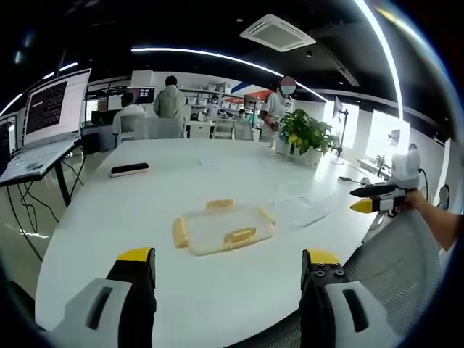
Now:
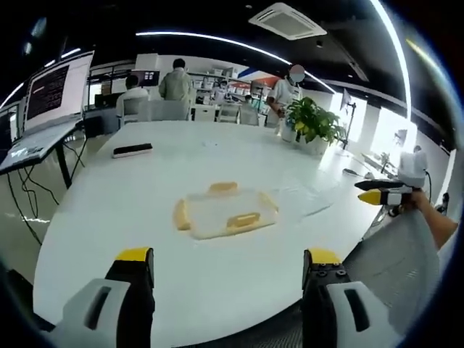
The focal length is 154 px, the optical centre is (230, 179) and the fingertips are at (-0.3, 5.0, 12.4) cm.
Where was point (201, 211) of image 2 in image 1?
[199, 228]
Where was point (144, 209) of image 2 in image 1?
[143, 228]
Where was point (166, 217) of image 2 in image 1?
[164, 234]
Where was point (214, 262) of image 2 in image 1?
[213, 276]
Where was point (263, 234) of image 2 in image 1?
[260, 248]
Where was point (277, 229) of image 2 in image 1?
[274, 242]
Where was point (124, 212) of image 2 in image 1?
[123, 230]
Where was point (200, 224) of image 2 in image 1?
[198, 241]
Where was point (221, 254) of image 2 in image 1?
[219, 268]
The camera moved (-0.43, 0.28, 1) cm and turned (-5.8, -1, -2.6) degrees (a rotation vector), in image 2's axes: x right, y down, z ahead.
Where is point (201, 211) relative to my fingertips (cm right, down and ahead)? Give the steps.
Match in image 1: (199, 228)
Lens distortion: small
Corrected for the turn = (199, 228) rotated by (5.8, 1, 2.6) degrees = (201, 210)
Shift in y = 210 - 211 = -1 px, too small to triangulate
Estimated depth ≈ 28.1 cm
Right of the camera = (x - centre x) × depth / focal length = (201 - 230) × 28.1 / 154 = -5.3 cm
Down from the camera = (y - centre y) × depth / focal length = (211 - 179) × 28.1 / 154 = 5.8 cm
From the fingertips = (right, down, depth) - fingertips = (-5.3, 5.8, 28.1) - (-0.3, 5.0, 12.4) = (-5.0, 0.8, 15.7) cm
Would closing now pinch that exact spot? no
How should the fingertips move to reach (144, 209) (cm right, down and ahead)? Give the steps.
Match in image 1: (143, 228)
Lens distortion: too large to triangulate
Estimated depth ≈ 25.0 cm
Right of the camera ≈ -15.9 cm
Down from the camera ≈ 5.6 cm
From the fingertips = (right, down, depth) - fingertips = (-15.9, 5.6, 25.0) - (-0.3, 5.0, 12.4) = (-15.6, 0.6, 12.6) cm
Would closing now pinch that exact spot? no
